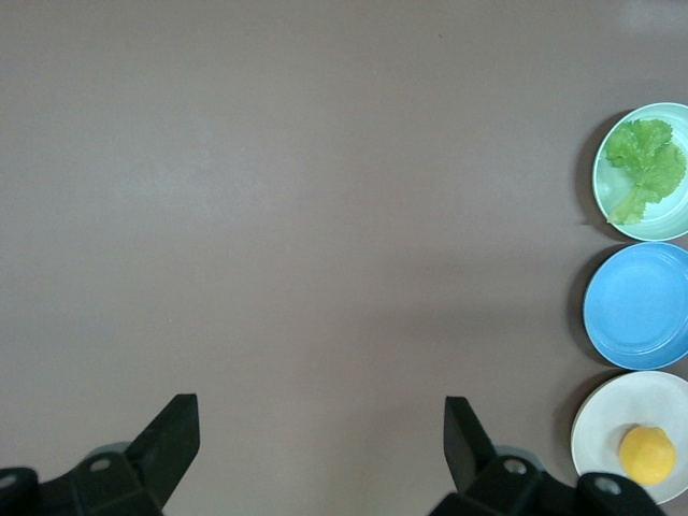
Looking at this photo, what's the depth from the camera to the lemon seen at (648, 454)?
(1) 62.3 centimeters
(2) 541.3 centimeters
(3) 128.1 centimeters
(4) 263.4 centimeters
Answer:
1
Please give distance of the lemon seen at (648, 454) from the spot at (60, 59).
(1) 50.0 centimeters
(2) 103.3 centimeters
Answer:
2
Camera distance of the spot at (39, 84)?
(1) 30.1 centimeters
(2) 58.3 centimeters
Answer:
2
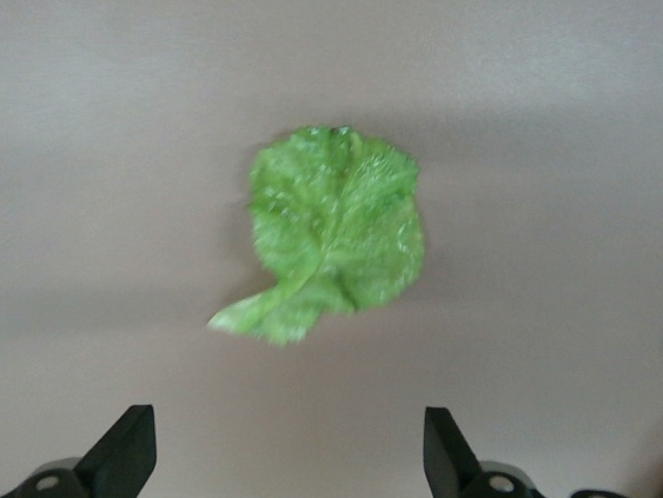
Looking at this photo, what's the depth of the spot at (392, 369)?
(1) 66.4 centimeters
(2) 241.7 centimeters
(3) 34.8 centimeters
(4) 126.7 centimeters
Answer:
3
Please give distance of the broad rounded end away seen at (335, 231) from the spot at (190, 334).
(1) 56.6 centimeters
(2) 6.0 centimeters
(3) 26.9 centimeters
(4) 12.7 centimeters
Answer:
4
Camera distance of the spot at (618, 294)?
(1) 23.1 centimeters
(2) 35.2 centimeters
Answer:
2
